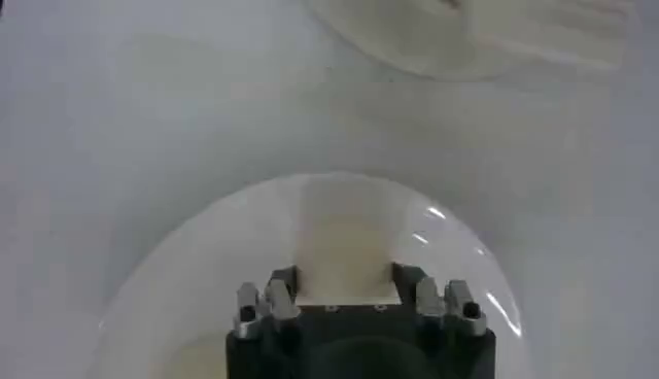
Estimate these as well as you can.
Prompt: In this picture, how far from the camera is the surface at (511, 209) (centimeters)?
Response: 29.2 centimeters

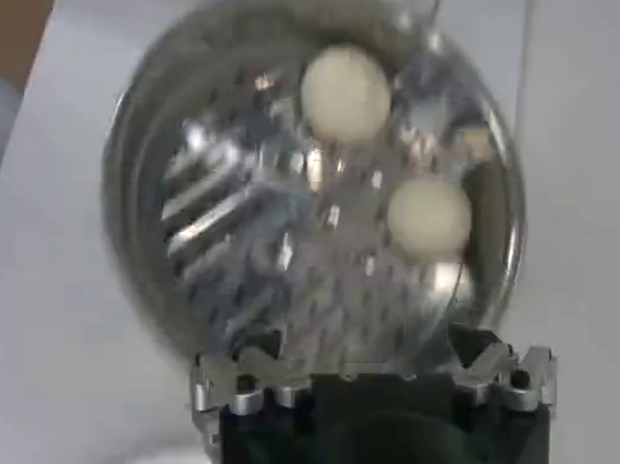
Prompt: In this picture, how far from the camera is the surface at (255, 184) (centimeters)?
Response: 33.0 centimeters

